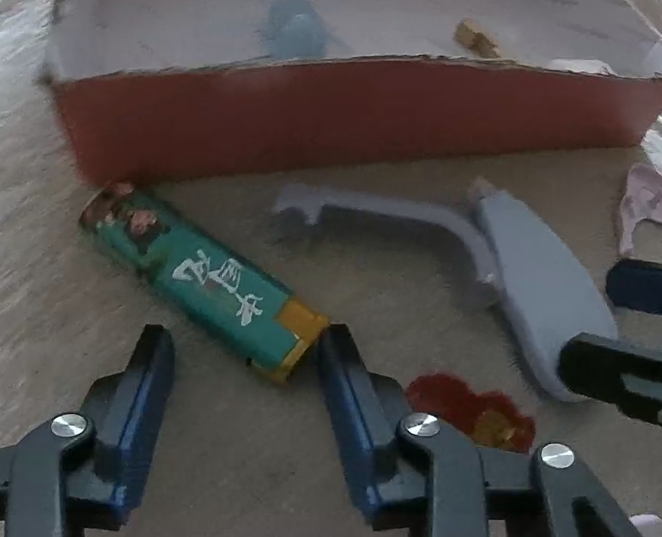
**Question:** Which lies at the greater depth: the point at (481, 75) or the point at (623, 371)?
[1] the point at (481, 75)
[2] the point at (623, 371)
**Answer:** 1

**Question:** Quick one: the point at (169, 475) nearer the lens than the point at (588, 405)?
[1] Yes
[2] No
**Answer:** 1

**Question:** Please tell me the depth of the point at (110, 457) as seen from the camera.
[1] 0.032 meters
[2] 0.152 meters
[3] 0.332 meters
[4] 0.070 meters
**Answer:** 4

